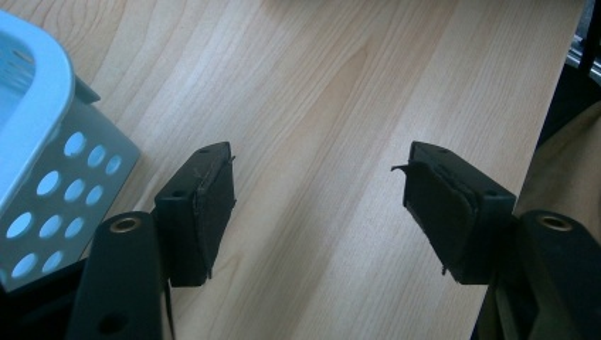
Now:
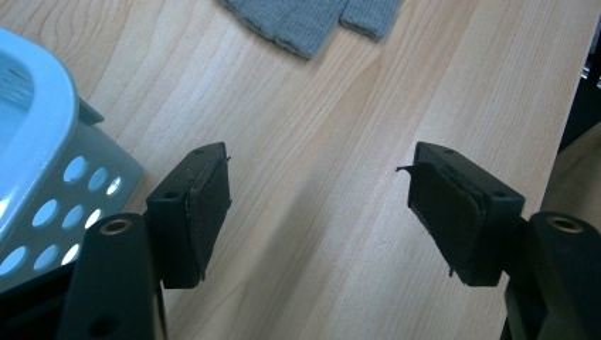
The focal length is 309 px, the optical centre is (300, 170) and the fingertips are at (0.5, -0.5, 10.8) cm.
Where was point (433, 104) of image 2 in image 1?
[418, 88]
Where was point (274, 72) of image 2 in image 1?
[264, 60]
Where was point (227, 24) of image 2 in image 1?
[219, 14]
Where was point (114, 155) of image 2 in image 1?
[111, 135]
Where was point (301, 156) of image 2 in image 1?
[290, 139]
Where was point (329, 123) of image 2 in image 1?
[317, 108]
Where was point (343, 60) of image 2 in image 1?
[331, 47]
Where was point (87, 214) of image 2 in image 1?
[87, 189]
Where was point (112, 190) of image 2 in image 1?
[111, 168]
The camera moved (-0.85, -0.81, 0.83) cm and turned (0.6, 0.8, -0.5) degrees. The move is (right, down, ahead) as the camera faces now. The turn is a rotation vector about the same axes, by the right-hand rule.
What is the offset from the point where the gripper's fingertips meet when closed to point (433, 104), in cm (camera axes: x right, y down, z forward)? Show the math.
Match in image 1: (418, 88)
Lens distortion: small
Without the rotation = (418, 88) rotated by (-0.6, -0.8, 0.5) degrees = (413, 93)
Disparity in x = 413 - 433 = -20 px
Pixels from centre = 413 - 300 = 113 px
Depth = (focal length · move right - pixels from centre · move ahead) / disparity = (309 · (-0.85) - 113 · 0.83) / (-20) = (-262.65 - 93.79) / (-20) = -356.44 / (-20) = 17.8 cm
Right of the camera = (x - centre x) · depth / focal length = (433 - 300) · 17.8 / 309 = 7.7 cm
Down from the camera = (y - centre y) · depth / focal length = (104 - 170) · 17.8 / 309 = -3.8 cm
From the fingertips = (right, down, depth) - fingertips = (7.7, -3.8, 17.8) - (0.5, -0.5, 10.8) = (7.2, -3.3, 7.0) cm
Between the fingers? no
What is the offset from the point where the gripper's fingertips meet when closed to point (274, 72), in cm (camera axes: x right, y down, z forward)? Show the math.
Match in image 1: (264, 60)
Lens distortion: small
Without the rotation = (264, 60) rotated by (-0.6, -0.8, 0.5) degrees = (261, 63)
Disparity in x = 261 - 274 = -13 px
Pixels from centre = 261 - 300 = -39 px
Depth = (focal length · move right - pixels from centre · move ahead) / disparity = (309 · (-0.85) - (-39) · 0.83) / (-13) = (-262.65 - (-32.37)) / (-13) = -230.28 / (-13) = 17.7 cm
Right of the camera = (x - centre x) · depth / focal length = (274 - 300) · 17.7 / 309 = -1.5 cm
Down from the camera = (y - centre y) · depth / focal length = (72 - 170) · 17.7 / 309 = -5.6 cm
From the fingertips = (right, down, depth) - fingertips = (-1.5, -5.6, 17.7) - (0.5, -0.5, 10.8) = (-2.0, -5.1, 6.9) cm
Between the fingers? no
